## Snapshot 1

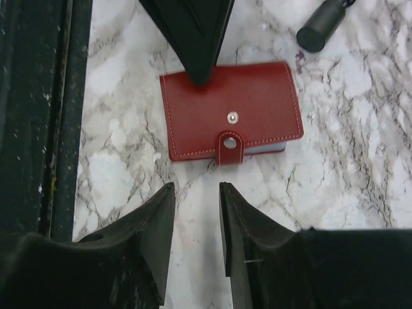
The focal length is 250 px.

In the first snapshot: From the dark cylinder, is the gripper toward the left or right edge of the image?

left

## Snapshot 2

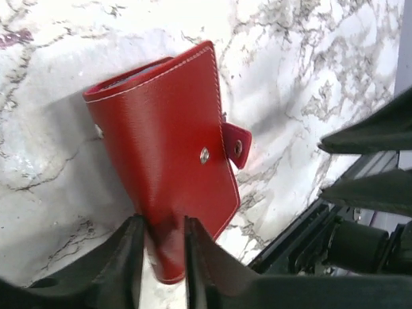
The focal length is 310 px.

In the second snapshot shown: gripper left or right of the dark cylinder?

left

